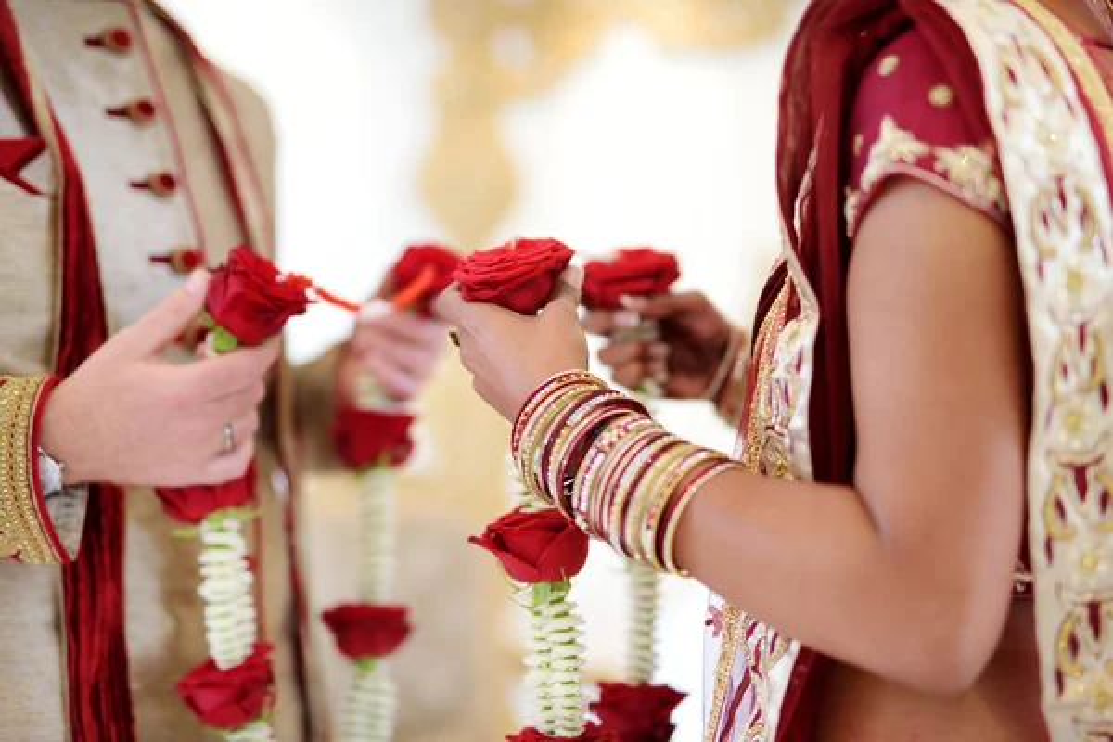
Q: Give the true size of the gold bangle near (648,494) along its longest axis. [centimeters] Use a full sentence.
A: At full length, the gold bangle near (648,494) measures close to 5.9 centimetres.
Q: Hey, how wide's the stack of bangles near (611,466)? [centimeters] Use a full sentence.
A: From the image, the width of the stack of bangles near (611,466) is estimated at 6.5 centimetres.
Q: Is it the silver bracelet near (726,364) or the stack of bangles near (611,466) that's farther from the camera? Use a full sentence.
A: Of the two, the silver bracelet near (726,364) and the stack of bangles near (611,466), the farther is the silver bracelet.
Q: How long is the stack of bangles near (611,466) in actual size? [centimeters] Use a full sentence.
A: The true length of the stack of bangles near (611,466), not its pixel size, is 11.6 centimetres.
